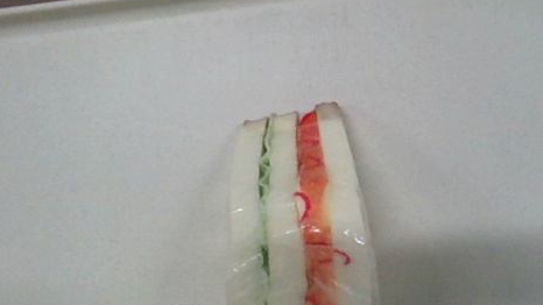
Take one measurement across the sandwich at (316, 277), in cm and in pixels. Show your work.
Actual size ≈ 4.8 cm
Edges: (230, 277), (376, 277)
Apparent size = 376 − 230 = 146 px
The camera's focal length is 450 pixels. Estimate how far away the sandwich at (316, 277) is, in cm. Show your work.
Depth = focal length × actual size / apparent size = 450 × 4.8 / 146 = 14.8 cm
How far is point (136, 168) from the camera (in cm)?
22.0
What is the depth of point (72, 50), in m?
0.220
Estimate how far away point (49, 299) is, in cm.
22.2
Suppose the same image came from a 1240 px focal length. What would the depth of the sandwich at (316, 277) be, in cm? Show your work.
Depth = focal length × actual size / apparent size = 1240 × 4.8 / 146 = 40.8 cm
